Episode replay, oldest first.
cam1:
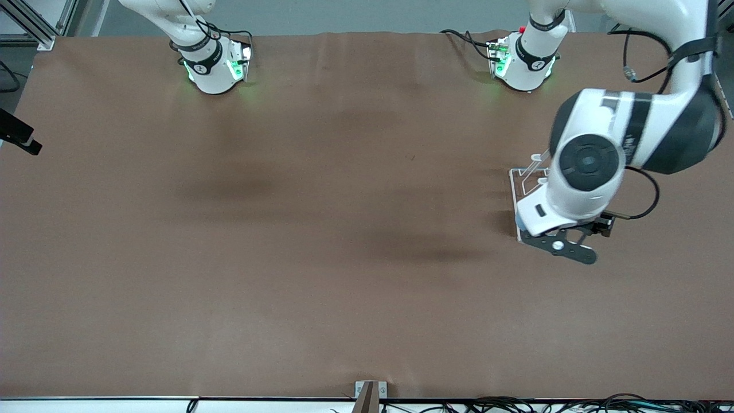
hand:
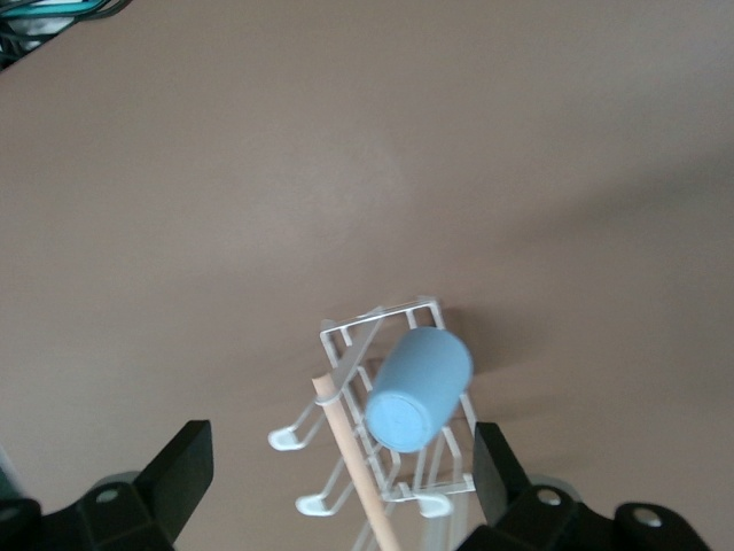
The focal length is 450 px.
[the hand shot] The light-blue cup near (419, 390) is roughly 69 mm across.
